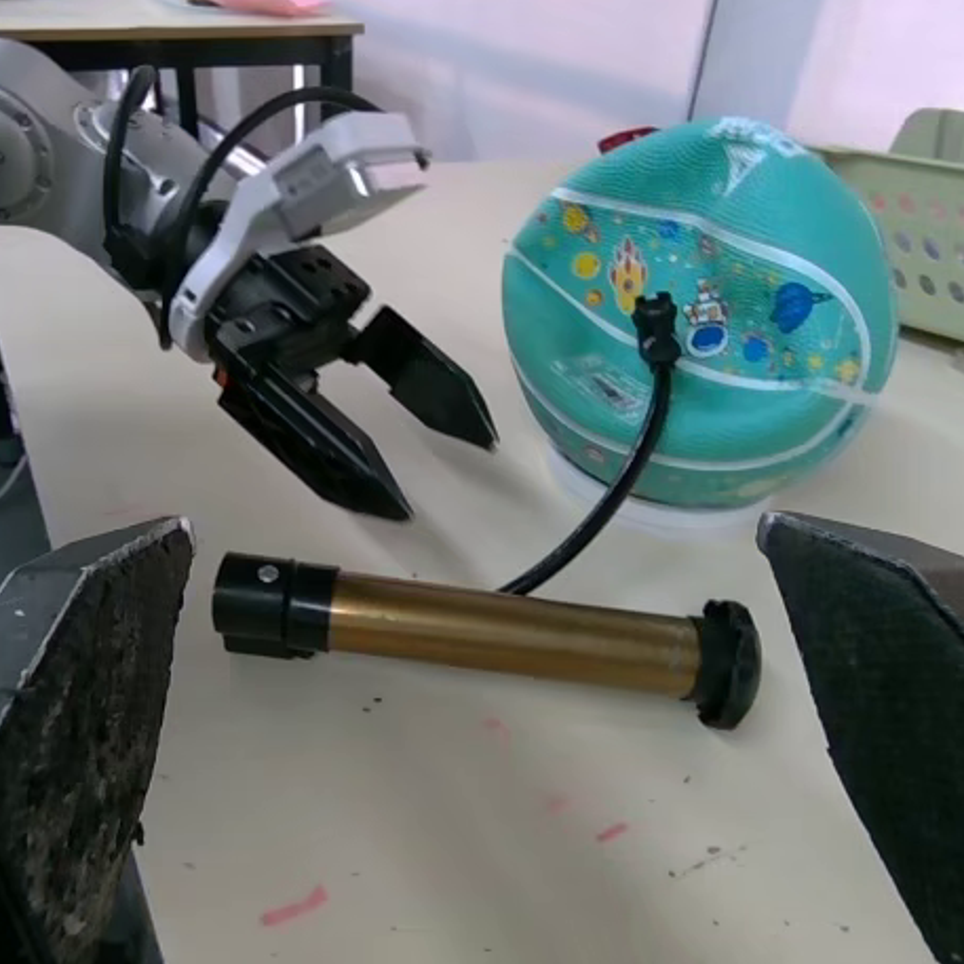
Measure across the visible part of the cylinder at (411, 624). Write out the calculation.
Physical span ≈ 18.2 cm
Edge pixels: (213, 600), (757, 668)
Span in pixels = sqrt((757 - 213)^2 + (668 - 600)^2) = 548 px
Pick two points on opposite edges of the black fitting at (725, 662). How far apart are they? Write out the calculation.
Physical span ≈ 4.3 cm
Edge pixels: (719, 729), (732, 601)
Span in pixels = sqrt((732 - 719)^2 + (729 - 601)^2) = 129 px
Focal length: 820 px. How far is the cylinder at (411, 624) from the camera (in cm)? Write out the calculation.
Distance from the camera = focal length * physical span / span in pixels = 820 * 18.2 / 548 = 27.2 cm
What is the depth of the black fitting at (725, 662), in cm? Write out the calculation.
Distance from the camera = focal length * physical span / span in pixels = 820 * 4.3 / 129 = 27.3 cm
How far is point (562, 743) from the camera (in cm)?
28.3
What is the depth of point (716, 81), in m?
0.99
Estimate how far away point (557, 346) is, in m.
0.37
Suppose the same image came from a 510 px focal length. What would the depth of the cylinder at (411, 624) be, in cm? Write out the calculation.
Distance from the camera = focal length * physical span / span in pixels = 510 * 18.2 / 548 = 16.9 cm
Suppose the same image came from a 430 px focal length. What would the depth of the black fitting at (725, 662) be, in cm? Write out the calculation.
Distance from the camera = focal length * physical span / span in pixels = 430 * 4.3 / 129 = 14.3 cm
